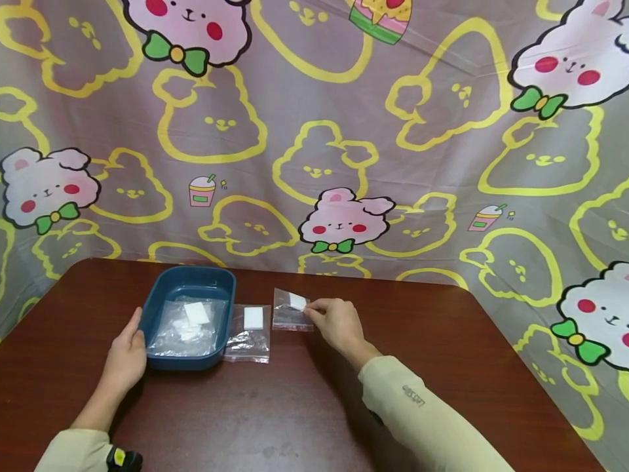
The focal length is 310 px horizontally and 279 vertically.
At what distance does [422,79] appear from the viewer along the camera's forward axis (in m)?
0.525

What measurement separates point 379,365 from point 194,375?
31.2 centimetres

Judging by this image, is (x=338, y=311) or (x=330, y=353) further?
(x=330, y=353)

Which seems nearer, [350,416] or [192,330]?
[350,416]

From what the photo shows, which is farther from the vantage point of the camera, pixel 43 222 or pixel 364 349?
pixel 43 222

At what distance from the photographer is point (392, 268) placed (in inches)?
31.65

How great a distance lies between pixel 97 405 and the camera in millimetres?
366

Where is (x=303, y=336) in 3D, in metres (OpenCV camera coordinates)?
(-0.023, 0.223, 0.620)

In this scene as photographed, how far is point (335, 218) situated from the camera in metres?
0.688

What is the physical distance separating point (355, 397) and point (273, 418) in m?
0.145

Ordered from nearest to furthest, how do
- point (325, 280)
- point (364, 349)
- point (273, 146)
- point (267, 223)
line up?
point (364, 349)
point (273, 146)
point (267, 223)
point (325, 280)

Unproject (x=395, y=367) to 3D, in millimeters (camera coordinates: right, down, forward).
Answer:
(107, 196, 431)

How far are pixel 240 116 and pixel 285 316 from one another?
0.418m

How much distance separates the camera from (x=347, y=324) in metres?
0.526

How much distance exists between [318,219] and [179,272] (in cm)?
33.4

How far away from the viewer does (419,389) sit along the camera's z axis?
0.407m

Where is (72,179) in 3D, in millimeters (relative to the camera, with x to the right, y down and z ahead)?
(-500, -130, 582)

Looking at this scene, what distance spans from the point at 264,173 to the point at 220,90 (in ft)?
0.589

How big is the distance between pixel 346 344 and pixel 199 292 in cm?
34.1

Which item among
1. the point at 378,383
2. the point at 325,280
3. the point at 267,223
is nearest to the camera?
the point at 378,383

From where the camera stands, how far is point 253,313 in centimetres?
65.4

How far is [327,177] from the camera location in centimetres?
62.3

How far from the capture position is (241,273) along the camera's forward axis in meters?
0.781
